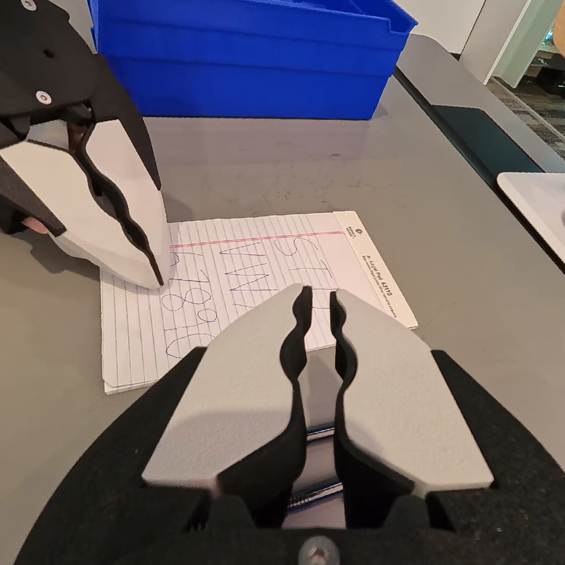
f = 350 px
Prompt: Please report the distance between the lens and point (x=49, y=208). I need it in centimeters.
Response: 18.8 centimeters

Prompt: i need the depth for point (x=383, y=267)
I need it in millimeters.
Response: 280 millimeters

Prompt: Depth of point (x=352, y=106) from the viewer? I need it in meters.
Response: 0.418 meters

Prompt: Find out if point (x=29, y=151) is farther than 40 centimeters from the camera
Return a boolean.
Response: false

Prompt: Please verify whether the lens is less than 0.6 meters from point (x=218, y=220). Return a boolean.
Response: true

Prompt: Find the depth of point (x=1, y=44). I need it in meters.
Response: 0.183 meters

